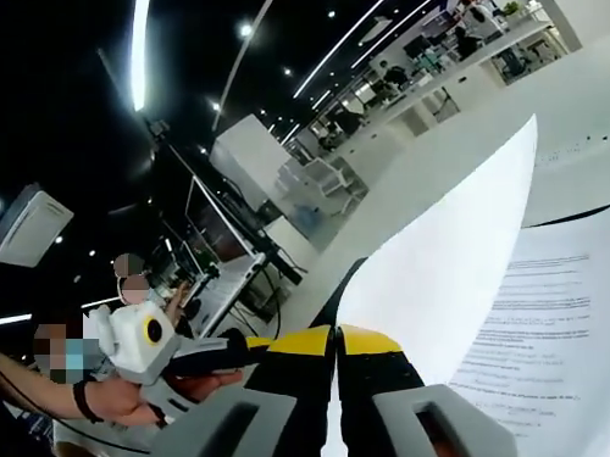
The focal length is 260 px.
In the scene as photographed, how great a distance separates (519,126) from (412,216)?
0.321 metres

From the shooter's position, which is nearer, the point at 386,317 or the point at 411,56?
the point at 386,317

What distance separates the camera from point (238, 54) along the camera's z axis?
9.629 ft

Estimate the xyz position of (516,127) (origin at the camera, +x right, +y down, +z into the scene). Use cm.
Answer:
(44.6, -21.3, 37.9)

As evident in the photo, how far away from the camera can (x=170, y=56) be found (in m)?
2.325

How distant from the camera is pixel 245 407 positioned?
0.053 metres

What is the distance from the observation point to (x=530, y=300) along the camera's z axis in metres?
0.156

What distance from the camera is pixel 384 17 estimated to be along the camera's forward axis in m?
3.992

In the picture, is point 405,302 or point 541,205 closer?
point 405,302

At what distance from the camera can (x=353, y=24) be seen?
3.760 m

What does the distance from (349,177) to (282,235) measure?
156.8 centimetres

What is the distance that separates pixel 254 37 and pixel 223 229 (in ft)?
10.476

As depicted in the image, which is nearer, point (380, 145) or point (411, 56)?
point (380, 145)

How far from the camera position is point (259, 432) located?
45 millimetres

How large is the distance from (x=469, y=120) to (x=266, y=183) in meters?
4.026

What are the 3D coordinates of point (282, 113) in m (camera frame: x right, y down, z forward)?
(-0.513, -2.407, 5.053)

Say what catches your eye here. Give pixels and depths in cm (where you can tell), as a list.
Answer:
- printed sheet (564, 322)
- page (454, 249): 12.7 cm

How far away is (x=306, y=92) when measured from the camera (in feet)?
16.363
